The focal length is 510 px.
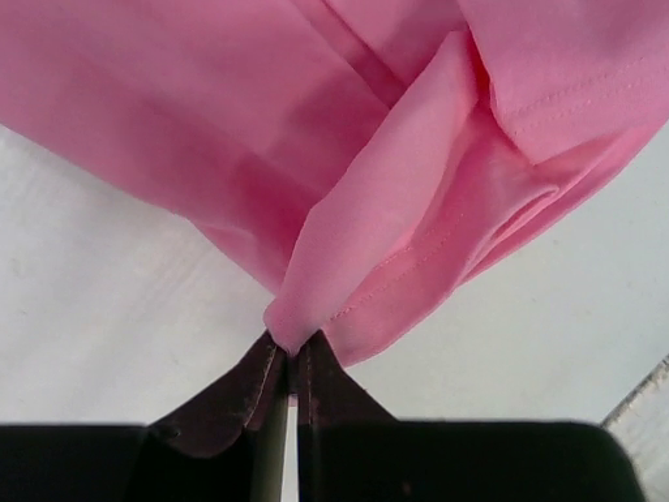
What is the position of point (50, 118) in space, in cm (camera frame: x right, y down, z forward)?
(-10.0, -4.7, 17.8)

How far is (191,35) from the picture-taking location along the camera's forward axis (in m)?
0.185

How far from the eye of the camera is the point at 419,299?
8.14 inches

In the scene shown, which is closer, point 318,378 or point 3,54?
point 318,378

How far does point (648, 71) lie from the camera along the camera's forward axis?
0.177 metres

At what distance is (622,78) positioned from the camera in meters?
0.178

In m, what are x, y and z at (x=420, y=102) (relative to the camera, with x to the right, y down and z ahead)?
(0.031, -0.053, 0.186)

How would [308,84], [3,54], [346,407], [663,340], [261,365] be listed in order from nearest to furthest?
[346,407], [261,365], [3,54], [308,84], [663,340]

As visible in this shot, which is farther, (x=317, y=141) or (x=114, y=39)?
(x=317, y=141)

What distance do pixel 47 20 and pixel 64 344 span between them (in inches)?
5.27

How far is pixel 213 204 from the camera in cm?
20.0

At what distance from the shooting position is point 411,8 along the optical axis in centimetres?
20.3

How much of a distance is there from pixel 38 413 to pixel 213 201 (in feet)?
0.453

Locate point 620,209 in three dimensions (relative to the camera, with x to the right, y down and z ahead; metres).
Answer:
(0.177, -0.026, 0.321)

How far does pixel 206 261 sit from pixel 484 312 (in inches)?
6.87

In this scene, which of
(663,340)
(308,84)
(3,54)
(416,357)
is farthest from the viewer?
(663,340)

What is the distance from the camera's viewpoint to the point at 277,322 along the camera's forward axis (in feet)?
0.426

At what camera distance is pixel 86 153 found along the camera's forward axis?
185 mm

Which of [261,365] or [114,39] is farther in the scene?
[114,39]

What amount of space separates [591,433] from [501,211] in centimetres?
16.6

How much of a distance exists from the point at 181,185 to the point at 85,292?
6.9 cm

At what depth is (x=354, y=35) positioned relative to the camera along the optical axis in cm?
20.7

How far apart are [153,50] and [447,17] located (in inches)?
4.46
